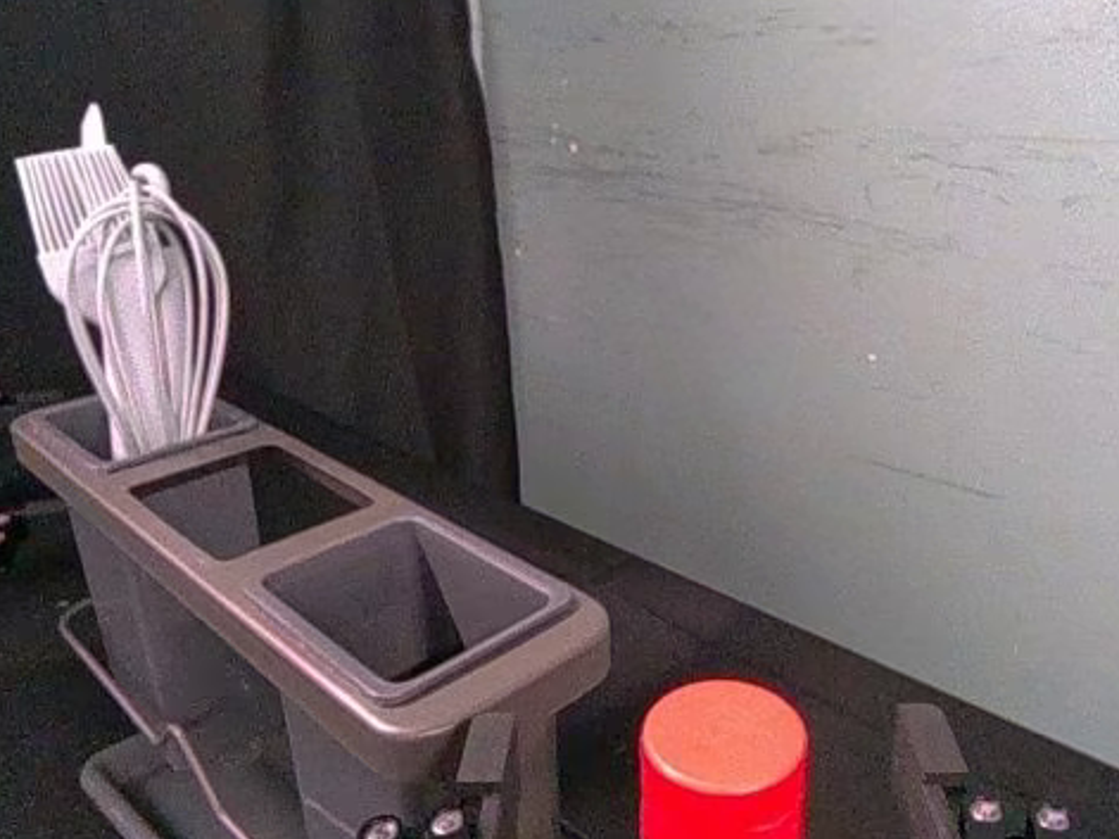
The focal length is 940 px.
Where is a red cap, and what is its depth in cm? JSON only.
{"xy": [721, 742], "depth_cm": 16.2}
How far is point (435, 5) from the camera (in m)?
0.877
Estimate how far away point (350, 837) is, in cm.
23.0
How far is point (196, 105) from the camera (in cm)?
81.4
